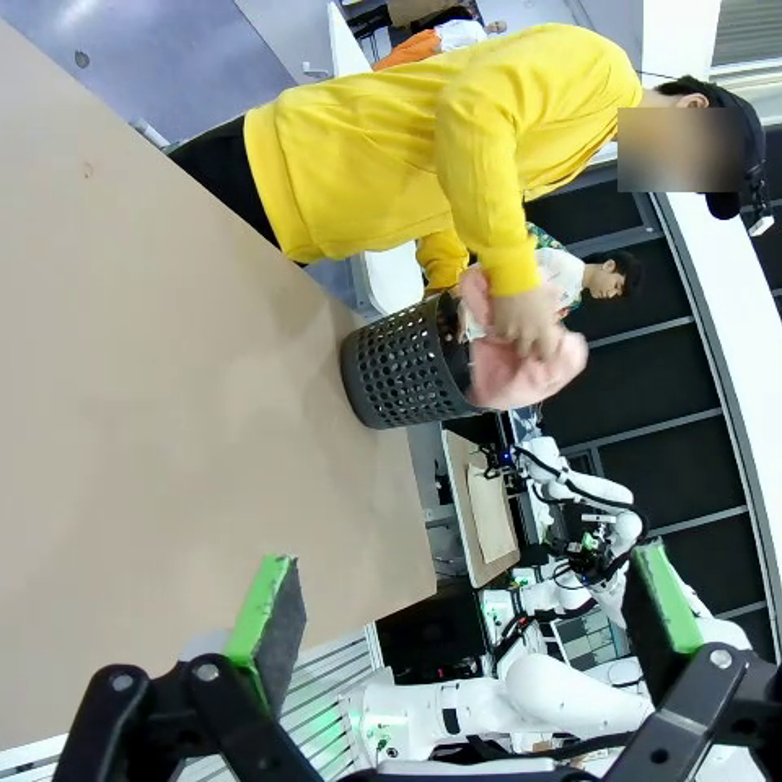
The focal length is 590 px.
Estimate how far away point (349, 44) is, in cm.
169.7
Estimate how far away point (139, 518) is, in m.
0.456
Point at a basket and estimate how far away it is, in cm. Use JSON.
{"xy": [406, 362], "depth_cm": 98.5}
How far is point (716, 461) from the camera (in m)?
4.167
